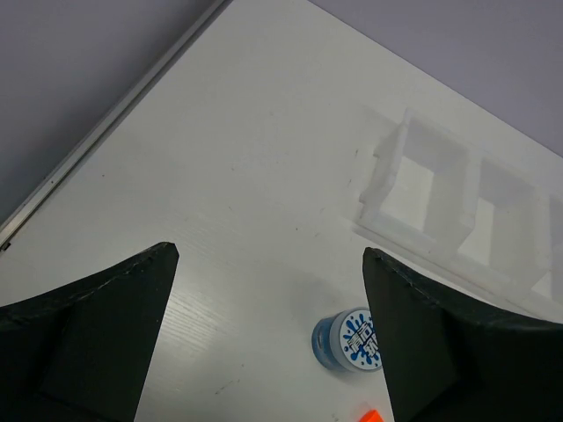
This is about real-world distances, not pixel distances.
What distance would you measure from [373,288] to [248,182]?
1.120 feet

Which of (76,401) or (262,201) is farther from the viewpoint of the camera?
(262,201)

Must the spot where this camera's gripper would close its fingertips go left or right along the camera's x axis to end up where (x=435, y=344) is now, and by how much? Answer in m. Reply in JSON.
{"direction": "right", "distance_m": 0.041}

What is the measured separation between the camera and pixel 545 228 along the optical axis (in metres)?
0.475

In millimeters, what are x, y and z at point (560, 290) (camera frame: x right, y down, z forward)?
(443, 121, 541)

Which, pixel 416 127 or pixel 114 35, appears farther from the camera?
pixel 416 127

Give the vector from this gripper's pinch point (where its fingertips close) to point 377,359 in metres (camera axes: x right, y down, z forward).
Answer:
(0.103, 0.129, 0.196)

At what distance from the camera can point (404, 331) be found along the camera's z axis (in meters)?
0.099

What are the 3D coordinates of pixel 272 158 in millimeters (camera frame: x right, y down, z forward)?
(-13, -77, 481)

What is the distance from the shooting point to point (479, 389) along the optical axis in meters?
0.063

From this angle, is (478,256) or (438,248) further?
(478,256)

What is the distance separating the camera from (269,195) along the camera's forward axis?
45.8cm

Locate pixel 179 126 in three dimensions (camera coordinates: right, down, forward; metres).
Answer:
(-0.136, -0.117, 0.458)

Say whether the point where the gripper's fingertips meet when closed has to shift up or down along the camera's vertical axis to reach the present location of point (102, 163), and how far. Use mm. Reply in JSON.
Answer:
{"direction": "up", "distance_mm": 78}

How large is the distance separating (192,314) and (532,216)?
480 mm

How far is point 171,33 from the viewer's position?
56.3 centimetres

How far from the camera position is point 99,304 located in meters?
0.089

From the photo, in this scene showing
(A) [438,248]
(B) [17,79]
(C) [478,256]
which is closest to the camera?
(B) [17,79]

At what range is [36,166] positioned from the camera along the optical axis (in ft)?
1.324

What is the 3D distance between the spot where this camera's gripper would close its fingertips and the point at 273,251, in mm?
282

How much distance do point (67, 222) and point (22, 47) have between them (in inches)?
6.80

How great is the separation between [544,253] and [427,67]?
0.402m

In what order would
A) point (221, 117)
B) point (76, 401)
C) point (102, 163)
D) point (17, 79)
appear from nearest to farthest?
point (76, 401) < point (17, 79) < point (102, 163) < point (221, 117)

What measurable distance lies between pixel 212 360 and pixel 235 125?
305mm

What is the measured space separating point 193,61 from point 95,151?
0.200 metres

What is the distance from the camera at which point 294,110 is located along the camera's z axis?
1.725ft

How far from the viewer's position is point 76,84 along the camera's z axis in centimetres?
40.6
